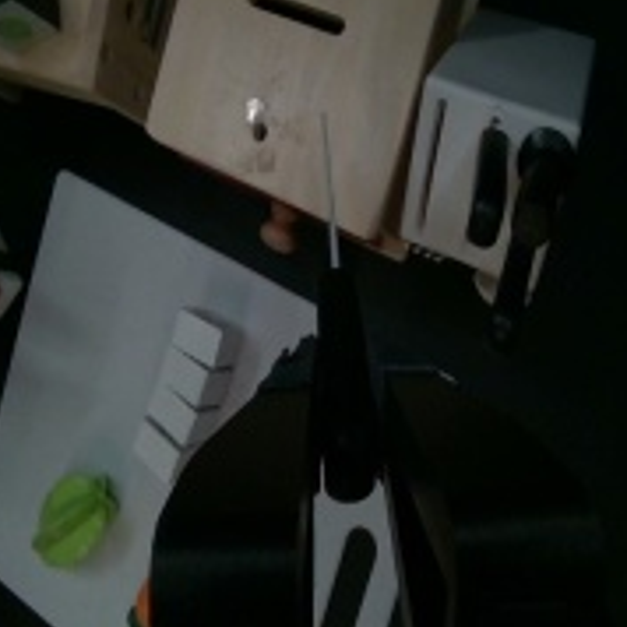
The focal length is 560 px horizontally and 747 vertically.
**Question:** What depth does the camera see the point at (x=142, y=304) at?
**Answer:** Approximately 420 mm.

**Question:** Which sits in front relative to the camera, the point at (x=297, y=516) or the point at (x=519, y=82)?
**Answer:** The point at (x=297, y=516), by the look of it.

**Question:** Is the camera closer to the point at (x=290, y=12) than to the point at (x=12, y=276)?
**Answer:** yes

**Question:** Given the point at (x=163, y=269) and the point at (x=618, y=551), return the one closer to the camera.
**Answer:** The point at (x=618, y=551), I think.

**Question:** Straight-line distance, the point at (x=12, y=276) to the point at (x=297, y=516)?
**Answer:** About 446 mm.

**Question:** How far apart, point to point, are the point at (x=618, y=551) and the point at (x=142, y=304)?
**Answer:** 346 mm or so.

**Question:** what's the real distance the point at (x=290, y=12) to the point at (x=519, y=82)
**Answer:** It's about 121 mm.

